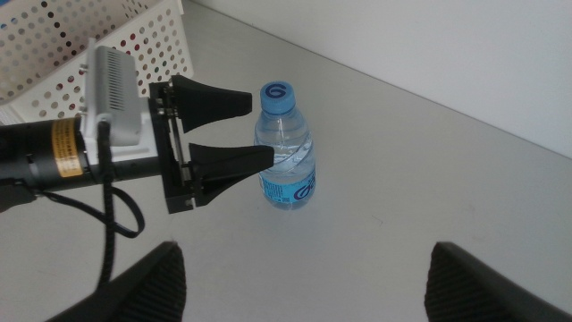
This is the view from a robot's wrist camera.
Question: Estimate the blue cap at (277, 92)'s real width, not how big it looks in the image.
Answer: I'd put it at 1.2 inches.

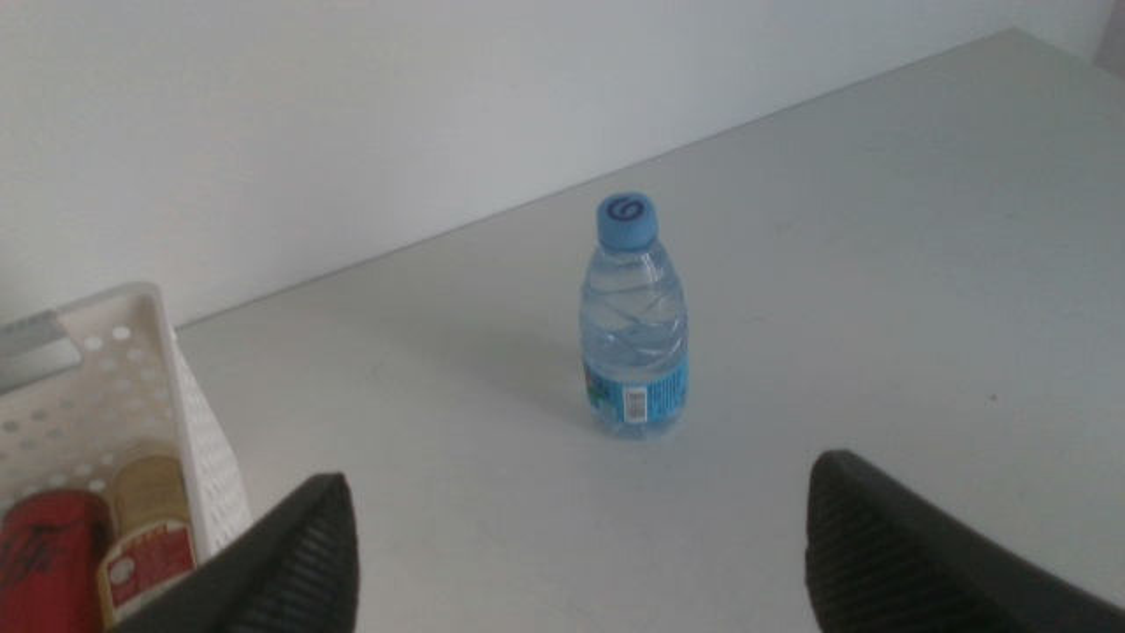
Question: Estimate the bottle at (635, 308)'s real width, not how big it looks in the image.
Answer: I'd put it at 2.5 inches.

